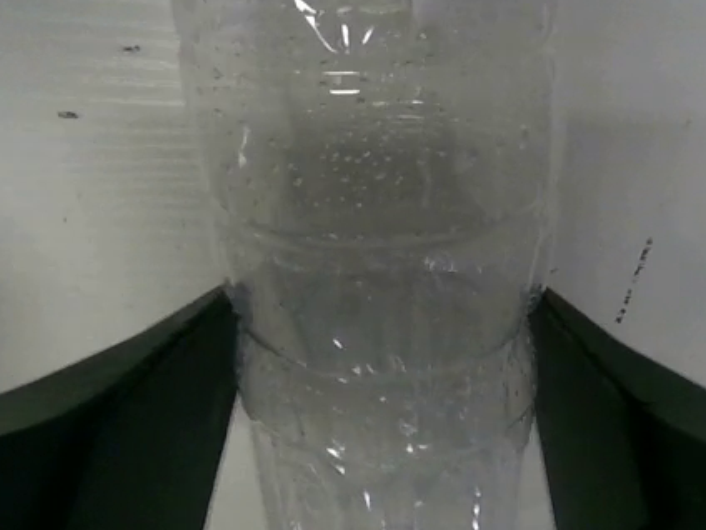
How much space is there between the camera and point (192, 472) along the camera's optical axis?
0.383 ft

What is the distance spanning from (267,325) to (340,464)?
0.038 m

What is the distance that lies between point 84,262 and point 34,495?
0.352 feet

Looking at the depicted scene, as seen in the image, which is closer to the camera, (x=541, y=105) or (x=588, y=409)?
(x=588, y=409)

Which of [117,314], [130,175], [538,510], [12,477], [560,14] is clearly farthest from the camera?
[538,510]

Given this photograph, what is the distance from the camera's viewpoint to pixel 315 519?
0.563 ft

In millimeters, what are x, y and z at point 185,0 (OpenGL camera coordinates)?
(-34, 54, -134)

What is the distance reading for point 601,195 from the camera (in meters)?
0.153

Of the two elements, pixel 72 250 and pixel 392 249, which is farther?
pixel 72 250

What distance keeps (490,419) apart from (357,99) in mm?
84

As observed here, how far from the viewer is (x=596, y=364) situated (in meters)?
0.095

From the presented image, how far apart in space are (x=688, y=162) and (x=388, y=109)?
0.075 metres

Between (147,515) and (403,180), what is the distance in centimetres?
7.8

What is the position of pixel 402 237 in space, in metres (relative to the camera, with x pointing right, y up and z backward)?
(0.011, 0.006, -0.141)

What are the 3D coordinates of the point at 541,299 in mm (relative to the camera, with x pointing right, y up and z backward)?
(40, -7, -135)

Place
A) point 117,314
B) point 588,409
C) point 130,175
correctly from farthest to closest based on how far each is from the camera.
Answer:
point 117,314
point 130,175
point 588,409

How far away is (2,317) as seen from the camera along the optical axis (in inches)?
7.02

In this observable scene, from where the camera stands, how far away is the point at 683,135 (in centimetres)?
14.4

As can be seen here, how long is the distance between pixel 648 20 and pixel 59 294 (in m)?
0.156

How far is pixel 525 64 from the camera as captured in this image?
13.2cm

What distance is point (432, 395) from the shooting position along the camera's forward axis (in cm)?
15.2

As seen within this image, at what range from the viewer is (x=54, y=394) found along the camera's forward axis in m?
0.088

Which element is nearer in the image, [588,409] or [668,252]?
[588,409]
